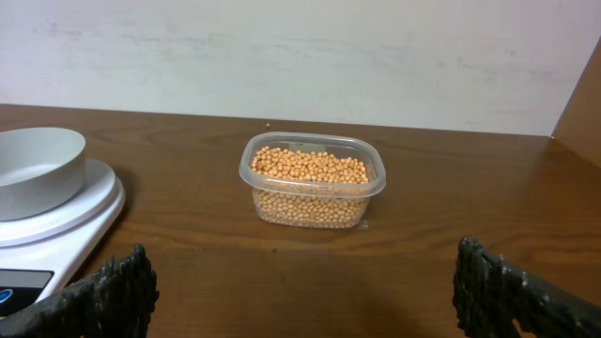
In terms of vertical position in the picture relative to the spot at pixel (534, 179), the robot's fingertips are further down.
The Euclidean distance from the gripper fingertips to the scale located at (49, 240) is 30 centimeters.
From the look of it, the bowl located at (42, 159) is 34 centimeters from the camera.
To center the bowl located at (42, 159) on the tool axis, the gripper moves 29 centimeters left and 6 centimeters down.
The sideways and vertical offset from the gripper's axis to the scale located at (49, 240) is 23 centimeters left and 11 centimeters down.
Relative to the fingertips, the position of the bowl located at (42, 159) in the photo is higher.
